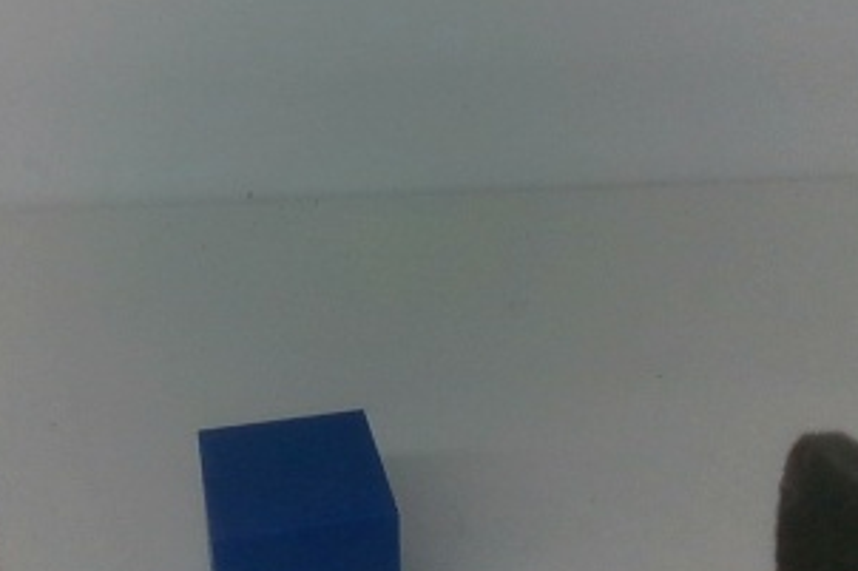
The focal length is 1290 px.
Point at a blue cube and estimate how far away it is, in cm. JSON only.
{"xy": [302, 521], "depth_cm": 32.9}
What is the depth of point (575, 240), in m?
0.589
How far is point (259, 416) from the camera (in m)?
0.468
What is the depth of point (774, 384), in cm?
47.7
